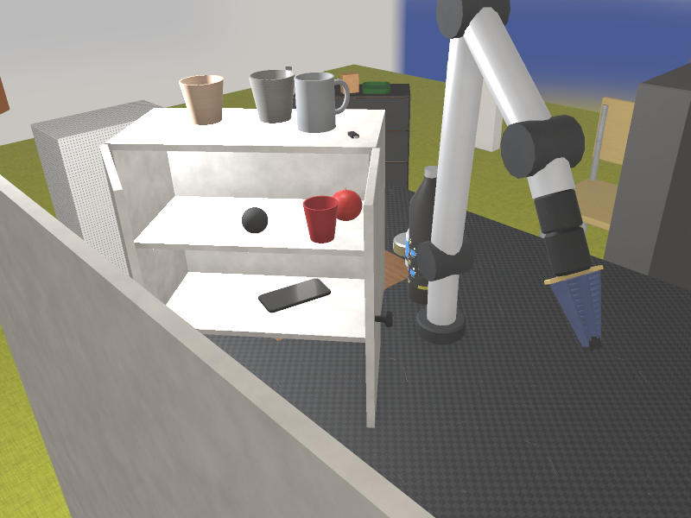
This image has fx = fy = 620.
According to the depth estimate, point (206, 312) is 137.1 centimetres from the camera.
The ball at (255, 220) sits 121.6 centimetres from the camera.
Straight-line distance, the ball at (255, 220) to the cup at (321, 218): 14.0 centimetres.
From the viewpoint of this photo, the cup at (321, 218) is 117.1 centimetres away.
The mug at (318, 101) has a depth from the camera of 112.4 centimetres.
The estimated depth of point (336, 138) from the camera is 112.0 centimetres.
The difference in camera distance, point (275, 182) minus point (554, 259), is 51.8 centimetres.
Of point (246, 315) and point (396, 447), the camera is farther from point (246, 315).
